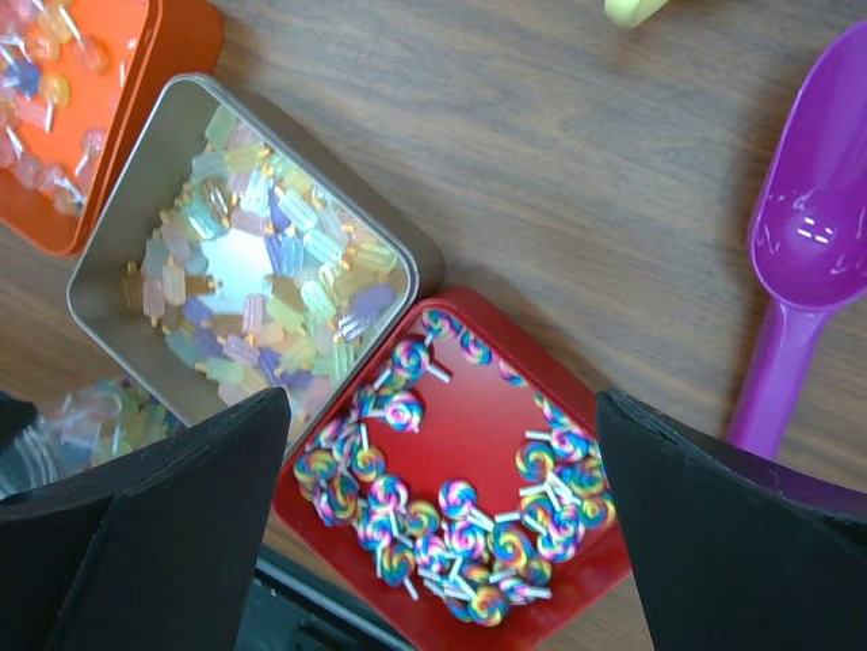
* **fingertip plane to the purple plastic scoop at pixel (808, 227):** 4.9 in
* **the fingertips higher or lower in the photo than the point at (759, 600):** higher
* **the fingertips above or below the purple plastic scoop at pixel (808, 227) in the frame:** below
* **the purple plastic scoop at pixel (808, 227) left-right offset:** right by 7.1 in
